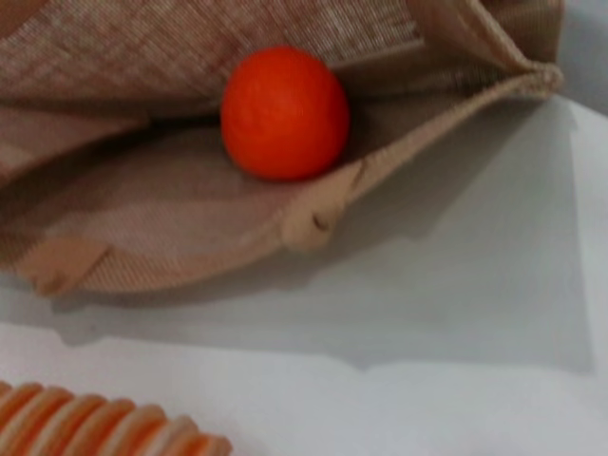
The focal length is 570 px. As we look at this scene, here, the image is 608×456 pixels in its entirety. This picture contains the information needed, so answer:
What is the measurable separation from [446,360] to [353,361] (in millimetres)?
46

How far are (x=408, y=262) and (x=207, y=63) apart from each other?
0.17m

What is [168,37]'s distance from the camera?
1.079 ft

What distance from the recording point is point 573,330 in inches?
10.95

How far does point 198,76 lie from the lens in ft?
1.16

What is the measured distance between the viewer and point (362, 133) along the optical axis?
363 millimetres

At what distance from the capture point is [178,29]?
12.85 inches

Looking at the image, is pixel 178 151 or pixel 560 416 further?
pixel 178 151

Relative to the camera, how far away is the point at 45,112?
35.9 cm

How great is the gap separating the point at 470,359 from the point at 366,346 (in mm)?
51

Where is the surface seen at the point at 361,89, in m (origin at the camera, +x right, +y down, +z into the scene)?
(0.032, -0.089, 0.367)

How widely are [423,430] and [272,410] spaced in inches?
2.92

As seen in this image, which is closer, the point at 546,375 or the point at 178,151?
the point at 546,375

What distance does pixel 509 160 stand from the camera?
0.33m

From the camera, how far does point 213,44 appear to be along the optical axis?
339 mm

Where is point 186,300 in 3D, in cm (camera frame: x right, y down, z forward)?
(-7.1, 4.1, 33.0)

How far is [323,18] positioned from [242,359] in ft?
0.65

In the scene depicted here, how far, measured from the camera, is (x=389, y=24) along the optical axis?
0.32 metres

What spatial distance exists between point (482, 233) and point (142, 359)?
19.8cm

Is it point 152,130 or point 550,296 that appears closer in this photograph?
point 550,296

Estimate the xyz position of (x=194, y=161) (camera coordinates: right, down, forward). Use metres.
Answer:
(-0.076, -0.045, 0.375)
